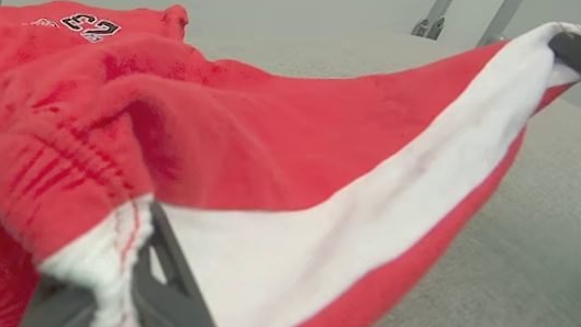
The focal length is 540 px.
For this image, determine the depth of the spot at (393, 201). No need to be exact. 19cm
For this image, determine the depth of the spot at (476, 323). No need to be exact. 24cm
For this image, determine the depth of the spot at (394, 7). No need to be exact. 121cm
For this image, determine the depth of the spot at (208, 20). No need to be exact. 87cm
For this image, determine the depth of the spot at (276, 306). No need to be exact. 13cm
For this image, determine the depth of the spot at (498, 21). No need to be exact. 143cm
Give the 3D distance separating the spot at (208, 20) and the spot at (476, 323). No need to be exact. 72cm
